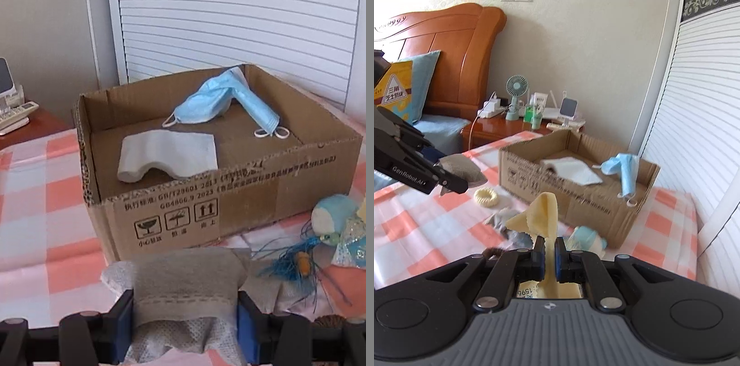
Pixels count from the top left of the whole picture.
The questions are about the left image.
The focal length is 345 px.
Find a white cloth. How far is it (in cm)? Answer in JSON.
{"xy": [166, 157], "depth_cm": 36.0}
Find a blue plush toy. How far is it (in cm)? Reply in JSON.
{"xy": [329, 221], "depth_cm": 28.0}
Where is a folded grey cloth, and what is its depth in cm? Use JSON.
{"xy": [184, 276], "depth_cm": 14.5}
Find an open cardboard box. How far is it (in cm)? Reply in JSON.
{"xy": [223, 207], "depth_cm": 28.4}
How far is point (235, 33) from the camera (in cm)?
64.4
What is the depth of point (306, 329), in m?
0.09
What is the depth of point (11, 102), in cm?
70.9
